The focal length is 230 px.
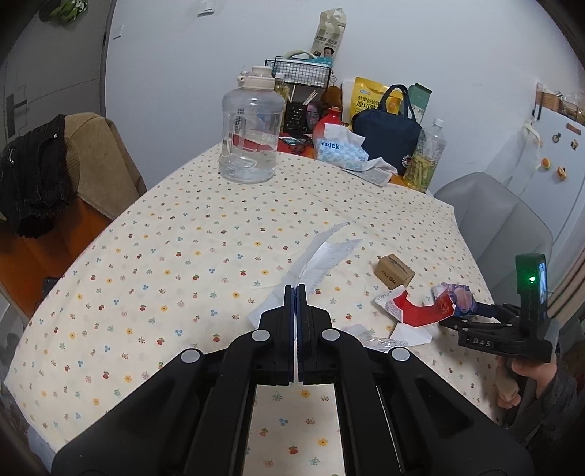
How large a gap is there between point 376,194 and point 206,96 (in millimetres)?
945

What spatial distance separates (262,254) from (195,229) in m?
0.104

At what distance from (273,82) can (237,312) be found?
0.376 meters

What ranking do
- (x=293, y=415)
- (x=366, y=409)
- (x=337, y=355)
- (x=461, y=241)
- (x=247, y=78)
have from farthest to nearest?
1. (x=461, y=241)
2. (x=247, y=78)
3. (x=293, y=415)
4. (x=337, y=355)
5. (x=366, y=409)

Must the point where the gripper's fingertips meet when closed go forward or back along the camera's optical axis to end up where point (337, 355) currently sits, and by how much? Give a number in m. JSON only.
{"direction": "back", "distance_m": 0.062}

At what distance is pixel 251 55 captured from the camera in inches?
29.73

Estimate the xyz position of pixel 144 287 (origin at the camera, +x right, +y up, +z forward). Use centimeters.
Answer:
(-16.6, -5.9, 21.0)

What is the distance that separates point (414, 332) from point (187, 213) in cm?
35.2

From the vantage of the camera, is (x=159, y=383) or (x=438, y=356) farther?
(x=438, y=356)

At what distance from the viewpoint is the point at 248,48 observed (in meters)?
0.738

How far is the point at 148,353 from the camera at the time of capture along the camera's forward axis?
0.156 meters

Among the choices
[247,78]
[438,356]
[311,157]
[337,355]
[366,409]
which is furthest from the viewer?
[311,157]

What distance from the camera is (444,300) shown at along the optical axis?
0.727 ft

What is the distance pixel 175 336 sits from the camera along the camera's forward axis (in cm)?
17.8

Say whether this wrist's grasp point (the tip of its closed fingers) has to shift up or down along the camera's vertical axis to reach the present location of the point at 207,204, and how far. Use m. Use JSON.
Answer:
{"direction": "up", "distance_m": 0.084}

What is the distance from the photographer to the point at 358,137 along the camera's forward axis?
546 millimetres

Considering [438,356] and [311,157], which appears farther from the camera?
[311,157]

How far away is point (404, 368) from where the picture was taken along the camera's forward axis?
0.056 m

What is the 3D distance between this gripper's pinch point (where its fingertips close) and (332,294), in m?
0.136

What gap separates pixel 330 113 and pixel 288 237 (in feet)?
1.608

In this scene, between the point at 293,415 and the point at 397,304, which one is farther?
the point at 397,304

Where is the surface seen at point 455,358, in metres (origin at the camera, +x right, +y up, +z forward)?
(0.204, -0.155, 0.194)

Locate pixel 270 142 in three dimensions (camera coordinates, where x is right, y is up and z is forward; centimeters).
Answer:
(-4.1, 17.3, 39.9)

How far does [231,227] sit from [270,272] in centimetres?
9.6

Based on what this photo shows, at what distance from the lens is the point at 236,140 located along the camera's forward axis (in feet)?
1.233

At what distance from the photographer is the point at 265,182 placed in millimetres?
437

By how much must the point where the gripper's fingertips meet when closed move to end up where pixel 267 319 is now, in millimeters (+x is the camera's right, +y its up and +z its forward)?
(-11, -2, -37)
